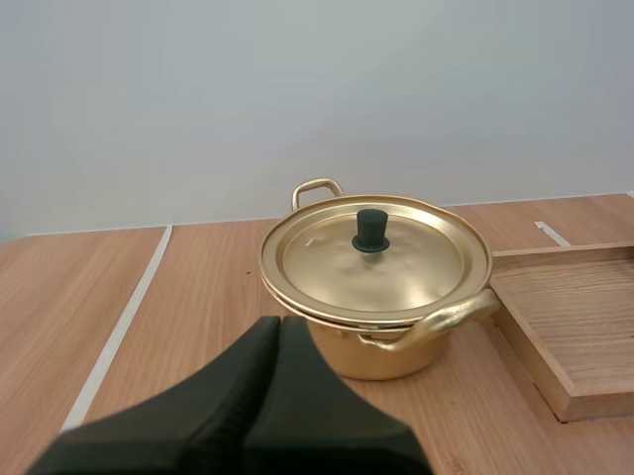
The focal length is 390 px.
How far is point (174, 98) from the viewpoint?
1.347 feet

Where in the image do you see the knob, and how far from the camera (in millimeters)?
(371, 231), 273 millimeters

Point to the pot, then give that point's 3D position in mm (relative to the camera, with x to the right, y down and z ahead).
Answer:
(381, 354), at (37, 75, 243)

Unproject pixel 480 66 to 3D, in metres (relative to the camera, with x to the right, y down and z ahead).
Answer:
(0.173, -0.187, 0.421)

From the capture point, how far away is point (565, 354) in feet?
0.91

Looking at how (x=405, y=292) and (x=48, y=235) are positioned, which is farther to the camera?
(x=48, y=235)

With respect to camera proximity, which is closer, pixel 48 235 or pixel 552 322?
pixel 552 322

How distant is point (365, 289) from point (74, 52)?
1.228ft

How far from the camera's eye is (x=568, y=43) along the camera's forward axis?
1.364 ft

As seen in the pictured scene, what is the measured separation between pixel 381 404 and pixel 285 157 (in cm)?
29.8

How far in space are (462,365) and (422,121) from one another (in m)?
0.28

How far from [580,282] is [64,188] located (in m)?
0.56

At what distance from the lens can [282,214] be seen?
0.49 meters

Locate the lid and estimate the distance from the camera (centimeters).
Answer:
(376, 265), 26.4 centimeters

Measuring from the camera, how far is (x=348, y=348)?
24.5 cm

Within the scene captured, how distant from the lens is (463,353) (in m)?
0.29

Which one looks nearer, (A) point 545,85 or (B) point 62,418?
(B) point 62,418

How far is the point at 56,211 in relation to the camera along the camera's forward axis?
46.6 centimetres

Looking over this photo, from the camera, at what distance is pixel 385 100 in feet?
1.42

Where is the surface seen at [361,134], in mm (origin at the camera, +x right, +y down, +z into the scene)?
(43, -120, 449)
